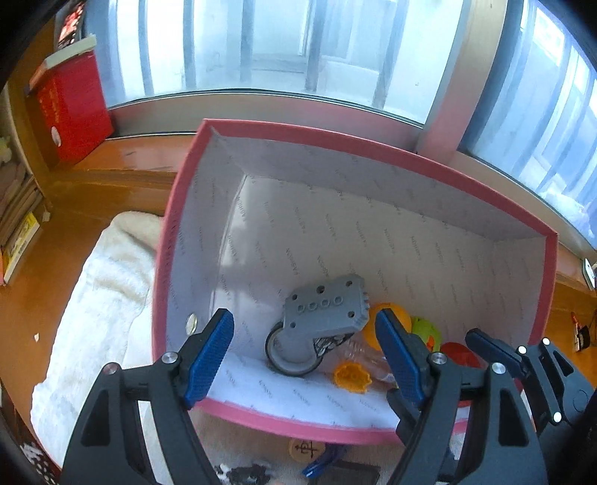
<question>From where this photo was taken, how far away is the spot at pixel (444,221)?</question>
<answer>18.5 cm</answer>
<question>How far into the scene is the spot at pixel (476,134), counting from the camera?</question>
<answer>19.7 cm</answer>
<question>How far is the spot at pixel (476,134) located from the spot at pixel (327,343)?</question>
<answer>29.4 cm</answer>
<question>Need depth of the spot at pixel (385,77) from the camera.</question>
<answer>26.5 cm</answer>
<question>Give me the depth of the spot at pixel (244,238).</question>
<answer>19.1 cm</answer>
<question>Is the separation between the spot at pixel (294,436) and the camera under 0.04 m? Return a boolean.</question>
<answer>false</answer>
